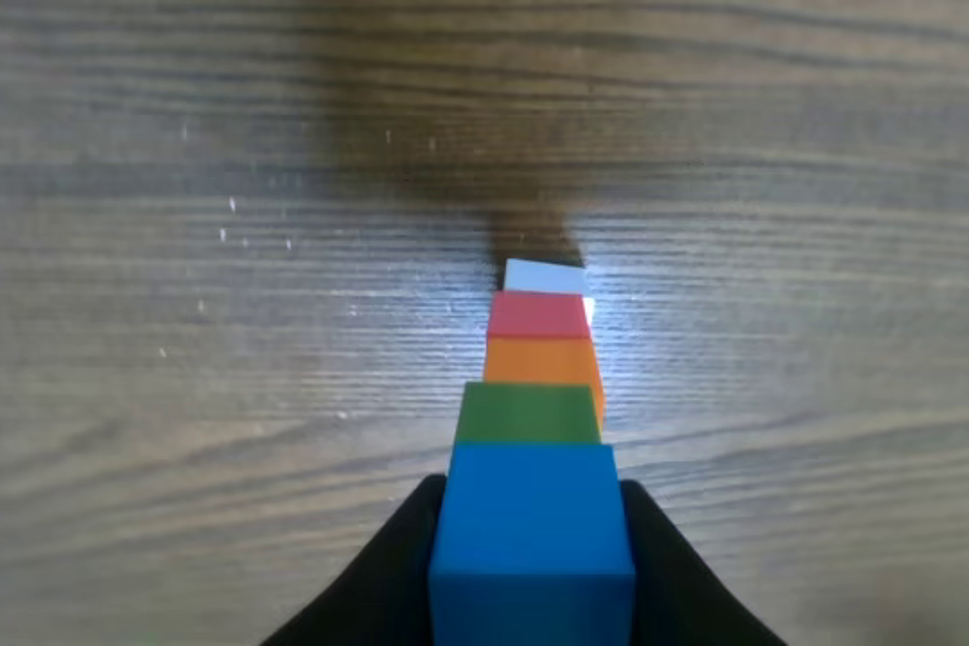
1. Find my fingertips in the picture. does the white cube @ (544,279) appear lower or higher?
In the picture, the white cube @ (544,279) appears higher than the fingertips.
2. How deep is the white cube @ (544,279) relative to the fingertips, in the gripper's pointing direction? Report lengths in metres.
Approximately 0.099 metres.
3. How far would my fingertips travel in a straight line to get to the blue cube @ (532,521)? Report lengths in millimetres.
16 millimetres from the fingertips.
